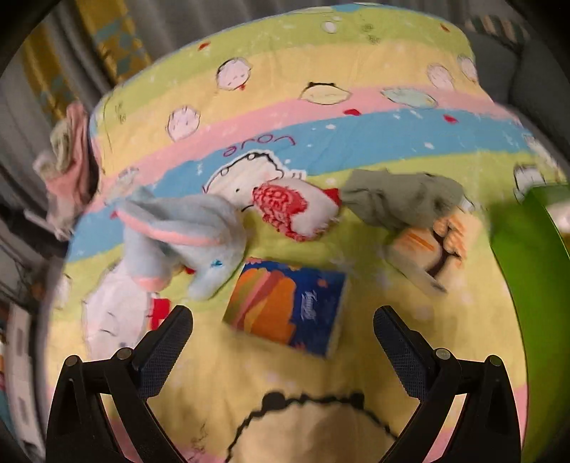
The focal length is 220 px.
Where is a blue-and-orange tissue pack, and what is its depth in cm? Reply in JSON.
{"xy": [289, 306], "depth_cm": 12.6}
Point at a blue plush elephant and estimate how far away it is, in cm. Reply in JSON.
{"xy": [185, 239], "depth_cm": 11.0}
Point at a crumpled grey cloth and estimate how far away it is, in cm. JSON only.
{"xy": [399, 199], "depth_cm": 11.3}
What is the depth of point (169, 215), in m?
0.12
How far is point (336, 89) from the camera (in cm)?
32.7
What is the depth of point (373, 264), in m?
0.15
